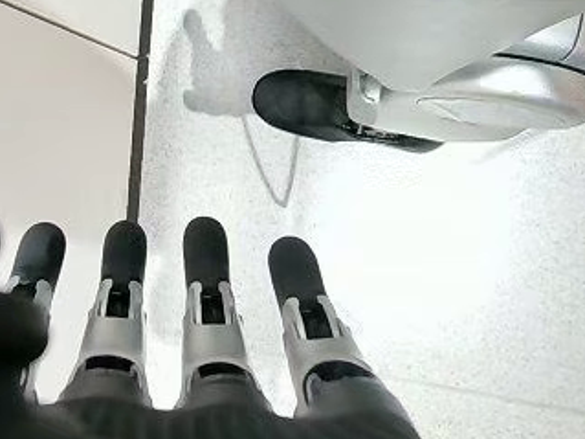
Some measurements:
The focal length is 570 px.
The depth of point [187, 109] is 62.6 centimeters.
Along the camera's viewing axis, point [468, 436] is 65.6 centimeters out.
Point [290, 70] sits 61.3 centimeters from the camera.
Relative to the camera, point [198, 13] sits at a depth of 61.5 centimeters.
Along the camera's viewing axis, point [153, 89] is 62.2 centimeters out.
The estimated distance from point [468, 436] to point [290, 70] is 38.9 centimeters.
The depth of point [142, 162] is 61.1 centimeters.
